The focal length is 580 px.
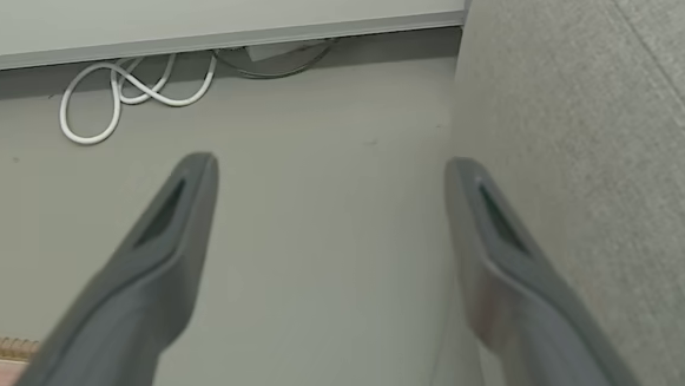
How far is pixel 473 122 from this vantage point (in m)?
0.329

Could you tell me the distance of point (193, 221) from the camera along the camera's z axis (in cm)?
8.9

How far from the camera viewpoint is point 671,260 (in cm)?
16.1

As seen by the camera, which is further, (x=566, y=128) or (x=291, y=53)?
(x=291, y=53)

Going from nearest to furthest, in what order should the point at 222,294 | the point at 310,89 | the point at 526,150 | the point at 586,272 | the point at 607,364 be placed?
the point at 607,364 < the point at 586,272 < the point at 526,150 < the point at 222,294 < the point at 310,89

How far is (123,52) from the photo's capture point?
0.693 meters

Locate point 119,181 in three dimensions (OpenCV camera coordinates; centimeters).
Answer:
(-25.1, -1.4, 64.3)

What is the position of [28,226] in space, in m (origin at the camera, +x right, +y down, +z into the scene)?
(-0.335, 0.035, 0.611)

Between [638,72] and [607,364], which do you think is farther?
[638,72]

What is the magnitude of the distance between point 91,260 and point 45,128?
0.237m

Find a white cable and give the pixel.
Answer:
(117, 96)

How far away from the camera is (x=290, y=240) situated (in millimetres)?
575

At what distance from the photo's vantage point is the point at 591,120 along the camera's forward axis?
206mm

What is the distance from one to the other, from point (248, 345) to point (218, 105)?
32.6 centimetres

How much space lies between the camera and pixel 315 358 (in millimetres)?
496

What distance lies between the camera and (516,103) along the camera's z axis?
25.9cm

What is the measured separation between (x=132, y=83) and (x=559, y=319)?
76.0 centimetres

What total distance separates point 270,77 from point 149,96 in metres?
0.158
